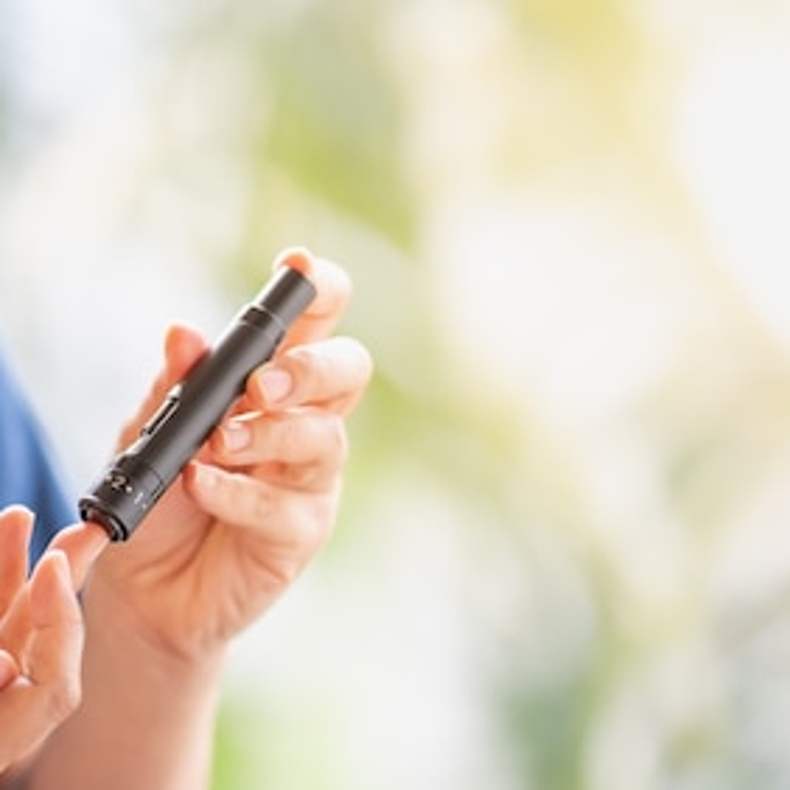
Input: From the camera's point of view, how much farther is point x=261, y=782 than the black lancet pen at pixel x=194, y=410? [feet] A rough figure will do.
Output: 1 ft
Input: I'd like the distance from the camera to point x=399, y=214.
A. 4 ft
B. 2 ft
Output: A
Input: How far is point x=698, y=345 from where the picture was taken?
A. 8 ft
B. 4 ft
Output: B
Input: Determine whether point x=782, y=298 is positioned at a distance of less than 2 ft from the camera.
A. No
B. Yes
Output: A
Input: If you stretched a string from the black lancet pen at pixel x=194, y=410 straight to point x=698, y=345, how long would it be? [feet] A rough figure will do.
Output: 1 ft
